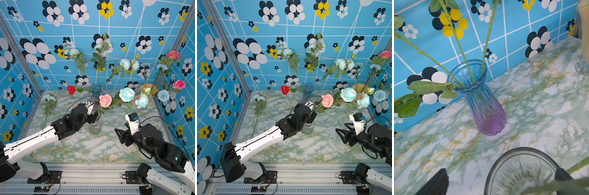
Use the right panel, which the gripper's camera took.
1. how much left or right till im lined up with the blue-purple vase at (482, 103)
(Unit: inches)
1.6 to the left
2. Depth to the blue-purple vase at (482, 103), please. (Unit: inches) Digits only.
14.0
